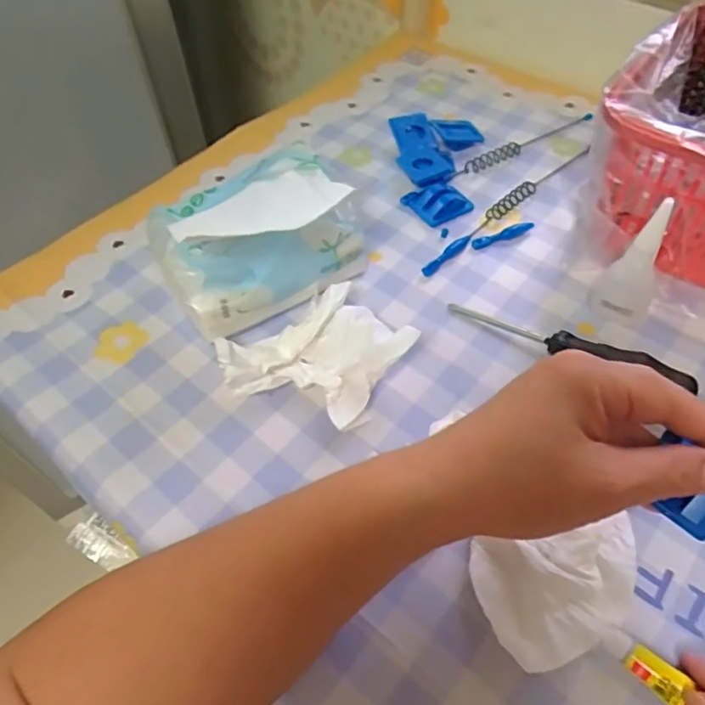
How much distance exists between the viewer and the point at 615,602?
11.05 inches

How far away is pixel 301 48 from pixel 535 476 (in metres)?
0.78

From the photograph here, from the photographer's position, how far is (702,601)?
28.6cm

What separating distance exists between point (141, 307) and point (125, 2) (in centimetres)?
36.2

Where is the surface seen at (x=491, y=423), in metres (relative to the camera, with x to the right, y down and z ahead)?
(0.055, 0.028, 0.226)

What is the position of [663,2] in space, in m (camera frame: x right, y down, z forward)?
(0.274, -0.308, 0.500)

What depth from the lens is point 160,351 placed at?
1.291 feet

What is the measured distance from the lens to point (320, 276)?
401mm

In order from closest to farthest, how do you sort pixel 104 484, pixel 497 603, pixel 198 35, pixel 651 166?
1. pixel 497 603
2. pixel 104 484
3. pixel 651 166
4. pixel 198 35

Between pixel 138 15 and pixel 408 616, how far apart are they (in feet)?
2.01

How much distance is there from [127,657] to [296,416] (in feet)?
0.53

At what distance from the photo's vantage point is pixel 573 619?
0.920 feet

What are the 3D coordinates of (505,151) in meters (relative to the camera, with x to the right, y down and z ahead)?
(0.139, -0.182, 0.513)

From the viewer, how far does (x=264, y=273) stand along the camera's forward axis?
382 mm

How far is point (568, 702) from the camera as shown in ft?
0.86

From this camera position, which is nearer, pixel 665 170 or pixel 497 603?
pixel 497 603

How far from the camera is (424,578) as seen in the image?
0.973 feet

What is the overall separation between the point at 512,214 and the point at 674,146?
14.6 centimetres

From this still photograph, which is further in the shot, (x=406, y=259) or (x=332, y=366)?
(x=406, y=259)

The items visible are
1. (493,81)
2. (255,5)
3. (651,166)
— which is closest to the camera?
(651,166)

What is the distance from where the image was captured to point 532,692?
26.5cm

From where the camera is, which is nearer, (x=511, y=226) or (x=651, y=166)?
(x=651, y=166)

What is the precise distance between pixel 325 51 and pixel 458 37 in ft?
0.70
